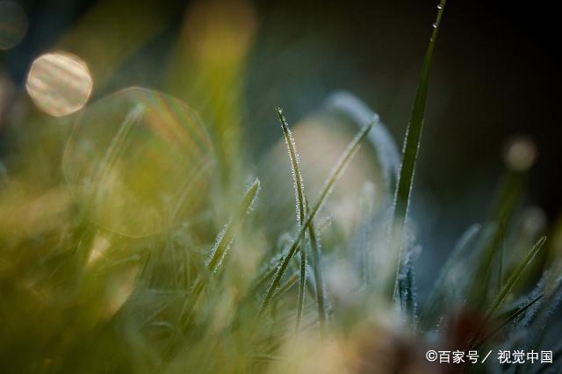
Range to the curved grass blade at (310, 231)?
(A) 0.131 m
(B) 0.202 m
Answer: (A) 0.131 m
